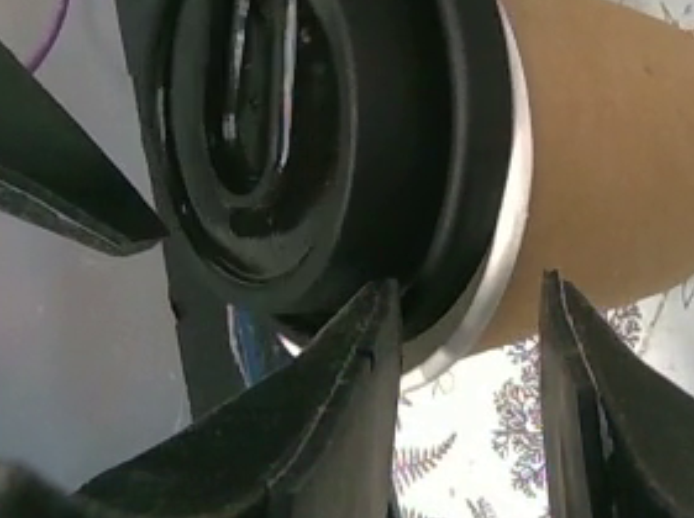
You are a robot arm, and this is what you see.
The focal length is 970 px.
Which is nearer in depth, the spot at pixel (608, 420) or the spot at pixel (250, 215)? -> the spot at pixel (608, 420)
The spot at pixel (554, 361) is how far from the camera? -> ~4.9 inches
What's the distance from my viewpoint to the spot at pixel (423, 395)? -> ~12.1 inches
